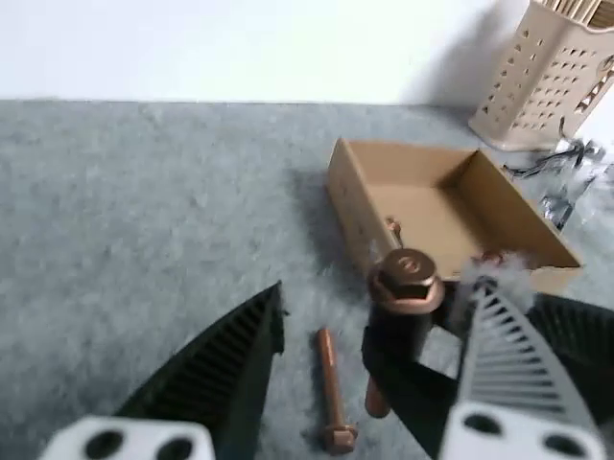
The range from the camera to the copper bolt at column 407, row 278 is 11 cm.
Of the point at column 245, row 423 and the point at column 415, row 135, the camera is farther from the point at column 415, row 135.
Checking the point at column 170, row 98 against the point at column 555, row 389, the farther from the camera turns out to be the point at column 170, row 98.
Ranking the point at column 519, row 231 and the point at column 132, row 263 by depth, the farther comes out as the point at column 519, row 231.
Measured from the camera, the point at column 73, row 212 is 28 cm away.
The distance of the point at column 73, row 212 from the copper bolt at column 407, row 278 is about 24 cm.
